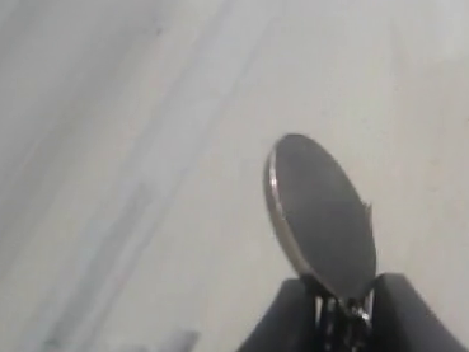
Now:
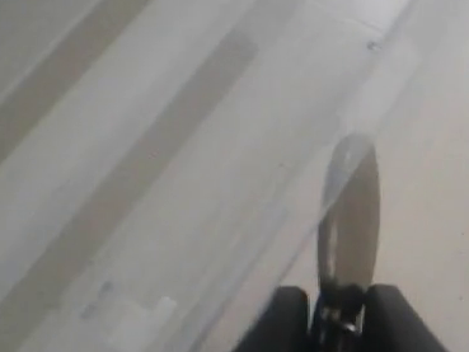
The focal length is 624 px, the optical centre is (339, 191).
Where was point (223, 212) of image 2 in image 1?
[43, 152]
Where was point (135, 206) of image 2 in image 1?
out of view
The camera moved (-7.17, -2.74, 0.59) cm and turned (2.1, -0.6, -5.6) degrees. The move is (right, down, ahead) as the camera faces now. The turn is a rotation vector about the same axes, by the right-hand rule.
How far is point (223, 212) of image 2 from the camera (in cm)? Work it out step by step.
In image 1: (43, 152)
Lens distortion: small
Corrected for the turn = (43, 152) rotated by (-2.1, 0.6, 5.6) degrees = (56, 147)
Disparity in x = 56 - 223 = -167 px
Pixels from centre = 56 - 339 = -283 px
Depth = (focal length · move right - pixels from centre · move ahead) / disparity = (624 · (-7.17) - (-283) · 0.59) / (-167) = (-4474.08 - (-166.97)) / (-167) = -4307.11 / (-167) = 25.8 cm
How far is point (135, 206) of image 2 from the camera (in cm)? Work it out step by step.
In image 1: out of view, so can't triangulate
Depth ≈ 26.8 cm
